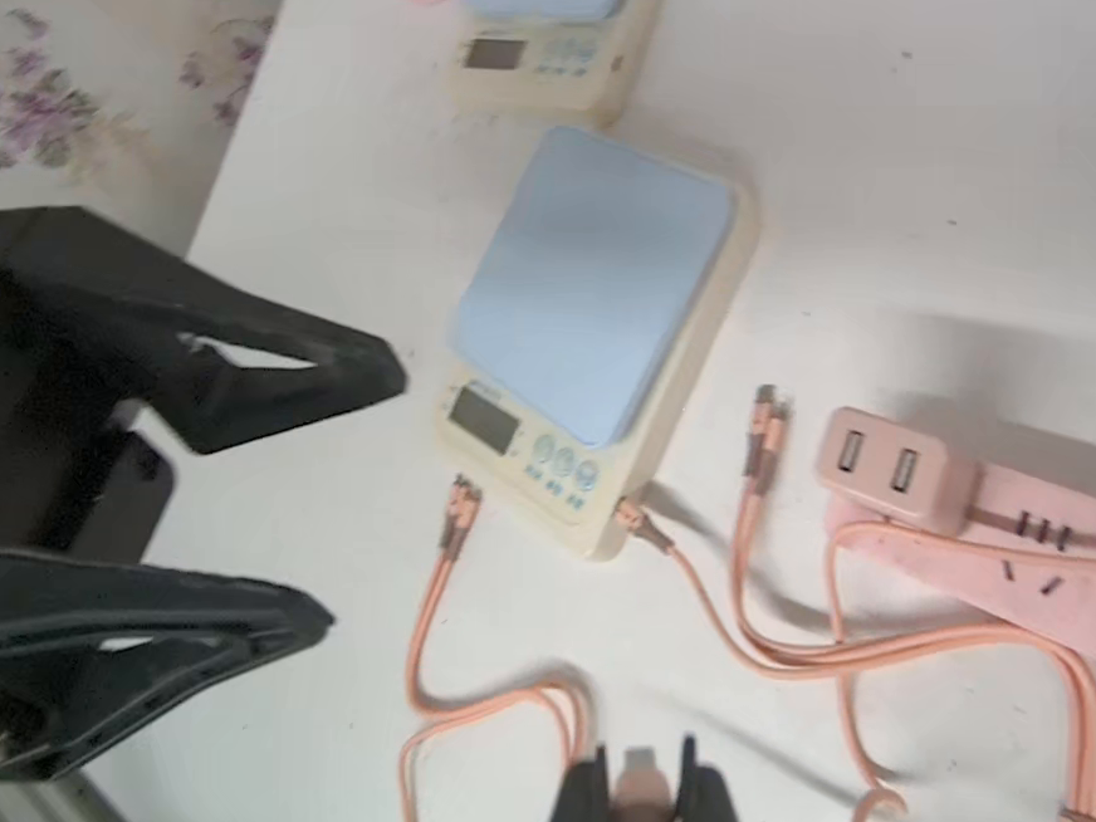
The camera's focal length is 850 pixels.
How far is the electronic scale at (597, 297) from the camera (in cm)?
38.2
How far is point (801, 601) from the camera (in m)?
0.337
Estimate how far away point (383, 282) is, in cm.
53.2
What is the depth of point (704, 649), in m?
0.353
